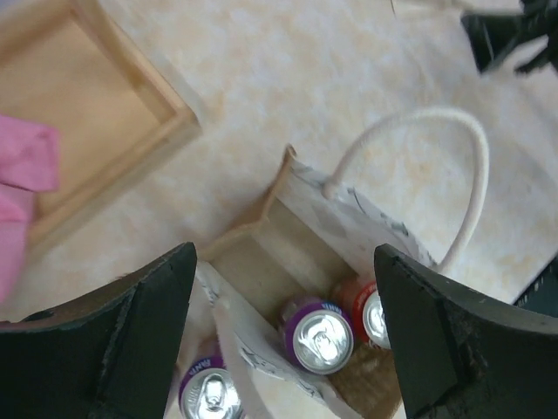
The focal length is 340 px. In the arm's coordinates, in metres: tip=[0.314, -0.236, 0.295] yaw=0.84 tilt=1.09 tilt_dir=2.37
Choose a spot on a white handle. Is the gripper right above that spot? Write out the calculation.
White handle: at (452, 113)
Spot straight below the gripper: (273, 274)
Gap right in the image ≈ 0.113 m
Gap up in the image ≈ 0.096 m
Image right, in the arm's axes = (cos(yaw), sin(yaw)) = (cos(0.84), sin(0.84)) = (0.667, 0.745)
Image up, in the arm's axes = (-sin(yaw), cos(yaw)) = (-0.745, 0.667)
Move = gap right × image right + gap up × image up = 0.113 × (0.667, 0.745) + 0.096 × (-0.745, 0.667) = (0.004, 0.148) m
New position = tip + move = (0.314, -0.236) + (0.004, 0.148) = (0.318, -0.088) m
Length of the move = √(0.004² + 0.148²) = 0.148 m
Lined up (within 0.02 m)? 0.148 ≥ 0.02, so no
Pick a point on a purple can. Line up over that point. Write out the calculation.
Purple can: at (315, 327)
Spot straight below the gripper: (273, 274)
Gap right in the image ≈ 0.035 m
Gap up in the image ≈ -0.051 m
Image right, in the arm's axes = (cos(yaw), sin(yaw)) = (cos(0.84), sin(0.84)) = (0.667, 0.745)
Image up, in the arm's axes = (-sin(yaw), cos(yaw)) = (-0.745, 0.667)
Move = gap right × image right + gap up × image up = 0.035 × (0.667, 0.745) + (-0.051) × (-0.745, 0.667) = (0.061, -0.008) m
New position = tip + move = (0.314, -0.236) + (0.061, -0.008) = (0.375, -0.244) m
Length of the move = √(0.061² + (-0.008)²) = 0.062 m
Lined up before the move (within 0.02 m)? 0.062 ≥ 0.02, so no
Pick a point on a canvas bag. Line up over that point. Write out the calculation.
Canvas bag: at (310, 235)
Spot straight below the gripper: (273, 274)
Gap right in the image ≈ 0.046 m
Gap up in the image ≈ 0.048 m
Image right, in the arm's axes = (cos(yaw), sin(yaw)) = (cos(0.84), sin(0.84)) = (0.667, 0.745)
Image up, in the arm's axes = (-sin(yaw), cos(yaw)) = (-0.745, 0.667)
Move = gap right × image right + gap up × image up = 0.046 × (0.667, 0.745) + 0.048 × (-0.745, 0.667) = (-0.005, 0.066) m
New position = tip + move = (0.314, -0.236) + (-0.005, 0.066) = (0.309, -0.170) m
Length of the move = √((-0.005)² + 0.066²) = 0.066 m
Lined up before the move (within 0.02 m)? 0.066 ≥ 0.02, so no
